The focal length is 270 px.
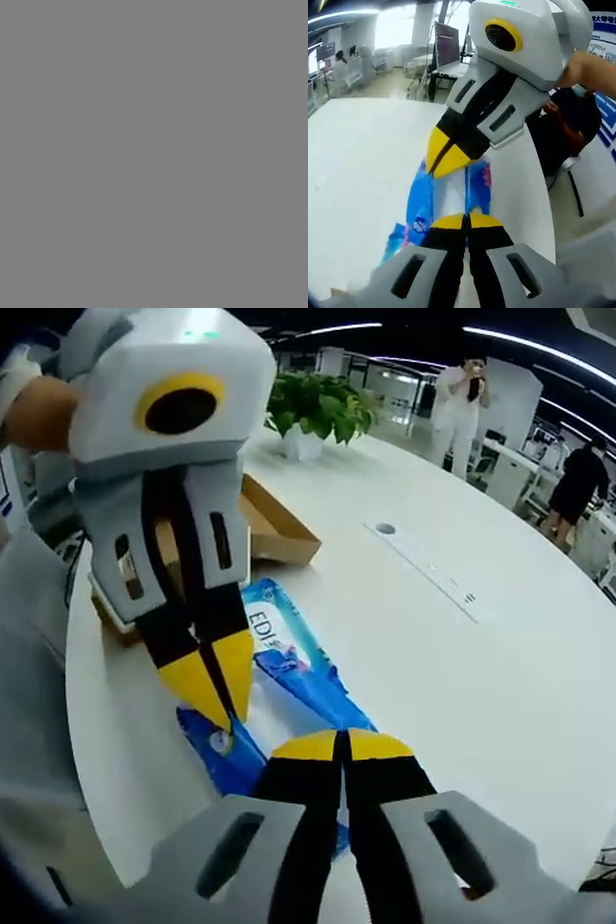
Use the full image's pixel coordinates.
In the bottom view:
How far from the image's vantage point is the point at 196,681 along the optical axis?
0.107 m

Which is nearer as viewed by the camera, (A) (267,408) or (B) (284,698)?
(B) (284,698)

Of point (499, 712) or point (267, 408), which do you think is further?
point (267, 408)

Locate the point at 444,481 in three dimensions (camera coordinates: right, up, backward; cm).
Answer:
(44.8, 45.6, -74.4)

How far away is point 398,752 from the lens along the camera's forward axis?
0.266 ft

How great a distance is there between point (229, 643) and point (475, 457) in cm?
339.7

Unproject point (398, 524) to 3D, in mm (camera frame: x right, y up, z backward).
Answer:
(182, 189, -509)

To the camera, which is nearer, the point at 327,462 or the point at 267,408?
the point at 267,408

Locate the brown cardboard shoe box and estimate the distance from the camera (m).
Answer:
[275, 527], 0.442 m

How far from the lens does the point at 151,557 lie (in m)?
0.098

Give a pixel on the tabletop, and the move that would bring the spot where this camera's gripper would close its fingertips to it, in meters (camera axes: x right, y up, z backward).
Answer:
(509, 681), offset (0.238, -0.037, -0.156)

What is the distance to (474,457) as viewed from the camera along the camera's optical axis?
7.431 feet

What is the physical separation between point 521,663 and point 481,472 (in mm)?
3193

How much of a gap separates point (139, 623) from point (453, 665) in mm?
328

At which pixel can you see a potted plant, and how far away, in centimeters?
(316, 401), 55.6 centimeters

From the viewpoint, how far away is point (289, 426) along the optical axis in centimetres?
57.5

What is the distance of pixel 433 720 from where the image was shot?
0.831ft

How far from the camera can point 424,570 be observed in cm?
41.6

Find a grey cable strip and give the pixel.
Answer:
(425, 568)

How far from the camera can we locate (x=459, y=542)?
48.9cm

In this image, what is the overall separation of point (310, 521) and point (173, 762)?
0.446 meters
